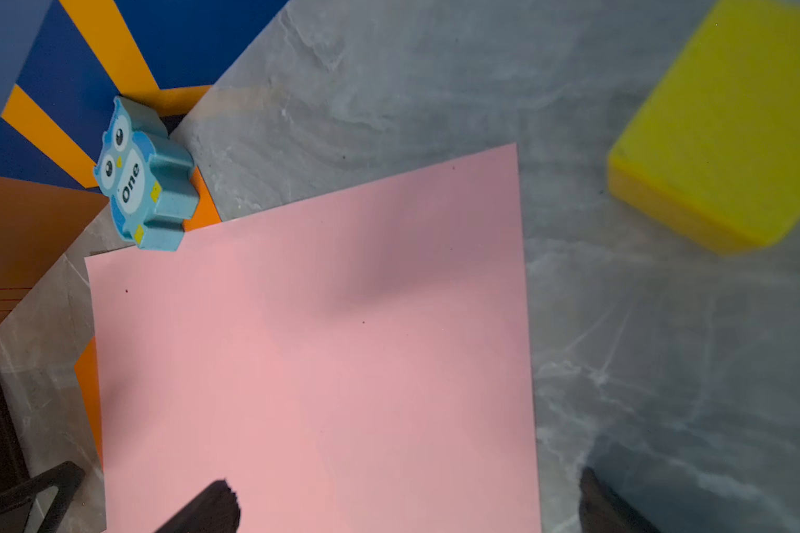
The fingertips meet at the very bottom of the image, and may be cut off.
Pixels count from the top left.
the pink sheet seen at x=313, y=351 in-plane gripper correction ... 0.04 m to the left and 0.00 m up
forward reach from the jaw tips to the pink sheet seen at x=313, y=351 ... 0.06 m
